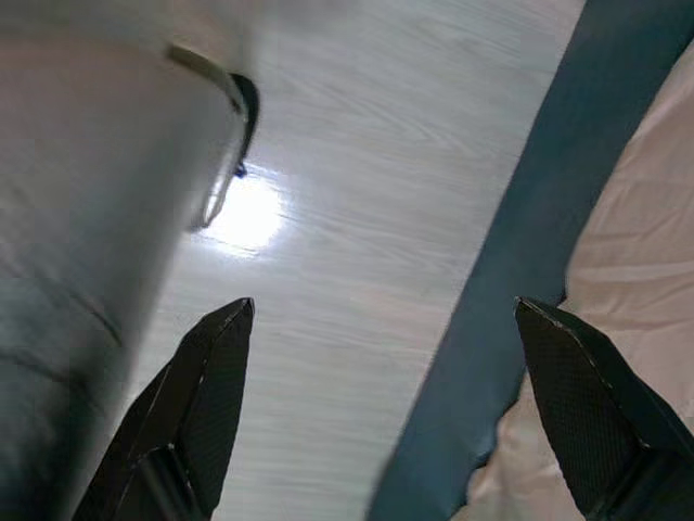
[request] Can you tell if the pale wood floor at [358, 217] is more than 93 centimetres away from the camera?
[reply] Nope
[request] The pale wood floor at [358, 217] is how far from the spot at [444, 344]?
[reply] The pale wood floor at [358, 217] lies at a distance from the spot at [444, 344] of about 22.4 centimetres.
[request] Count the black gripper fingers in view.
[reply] There are two black gripper fingers in view.
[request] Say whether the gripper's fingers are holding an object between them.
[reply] No, there is nothing held between the gripper's fingers.
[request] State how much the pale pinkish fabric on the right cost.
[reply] I can't tell the fabric's cost from the photo.
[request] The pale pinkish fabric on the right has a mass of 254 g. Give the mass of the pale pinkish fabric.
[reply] The pale pinkish fabric has a mass of 254 g.
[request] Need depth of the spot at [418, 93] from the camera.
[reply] In camera coordinates, the spot at [418, 93] has a depth of 58.1 centimetres.
